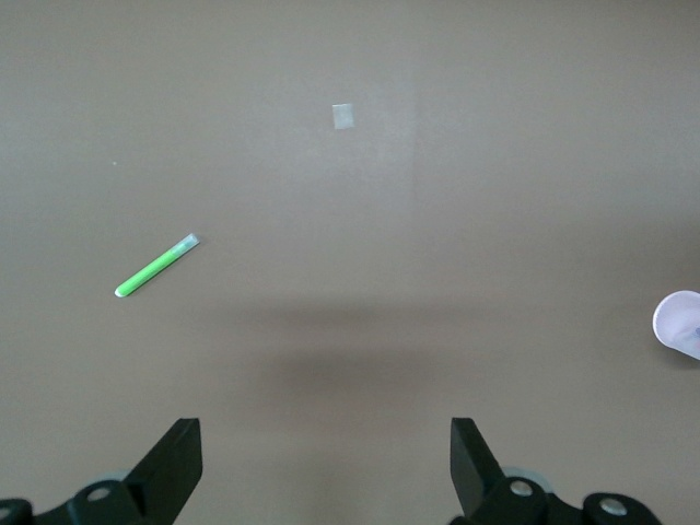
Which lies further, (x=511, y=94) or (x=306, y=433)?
(x=306, y=433)

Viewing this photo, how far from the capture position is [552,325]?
57.2cm

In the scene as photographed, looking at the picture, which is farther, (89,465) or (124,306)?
(89,465)

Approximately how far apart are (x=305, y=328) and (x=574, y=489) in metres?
0.455

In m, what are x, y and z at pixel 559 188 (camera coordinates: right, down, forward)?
(0.266, -0.101, 0.544)

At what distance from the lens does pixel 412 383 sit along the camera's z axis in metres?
0.587

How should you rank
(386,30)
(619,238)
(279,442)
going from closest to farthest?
(386,30) → (619,238) → (279,442)

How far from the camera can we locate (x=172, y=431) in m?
0.138

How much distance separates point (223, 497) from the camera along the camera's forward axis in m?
0.616

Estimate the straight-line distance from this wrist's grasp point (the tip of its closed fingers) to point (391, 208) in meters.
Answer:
0.414

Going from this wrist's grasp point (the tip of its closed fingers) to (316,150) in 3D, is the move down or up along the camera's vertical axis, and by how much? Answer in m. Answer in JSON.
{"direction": "up", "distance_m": 0.211}

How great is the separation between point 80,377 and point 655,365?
0.801 m

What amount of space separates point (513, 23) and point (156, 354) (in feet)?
2.073

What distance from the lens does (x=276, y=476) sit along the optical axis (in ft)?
2.002

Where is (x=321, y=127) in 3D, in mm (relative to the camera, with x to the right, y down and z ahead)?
(-41, -177, 535)

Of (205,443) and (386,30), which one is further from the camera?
(205,443)

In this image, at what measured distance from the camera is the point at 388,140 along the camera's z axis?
537mm

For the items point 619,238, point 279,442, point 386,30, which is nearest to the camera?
point 386,30

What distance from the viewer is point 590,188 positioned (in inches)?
21.40

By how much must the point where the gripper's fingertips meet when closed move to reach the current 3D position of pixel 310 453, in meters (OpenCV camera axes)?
(-0.052, 0.204, 0.440)

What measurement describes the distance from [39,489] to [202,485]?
0.239 m

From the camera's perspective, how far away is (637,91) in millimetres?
525

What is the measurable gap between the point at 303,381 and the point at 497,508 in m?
0.512

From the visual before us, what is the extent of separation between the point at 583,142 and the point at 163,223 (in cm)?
55.2

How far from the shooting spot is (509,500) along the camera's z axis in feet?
0.326

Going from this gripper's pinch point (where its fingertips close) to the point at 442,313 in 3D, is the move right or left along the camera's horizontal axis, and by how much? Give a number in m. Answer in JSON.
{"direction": "right", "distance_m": 0.130}

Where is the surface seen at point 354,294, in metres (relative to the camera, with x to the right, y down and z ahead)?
(0.002, 0.037, 0.568)
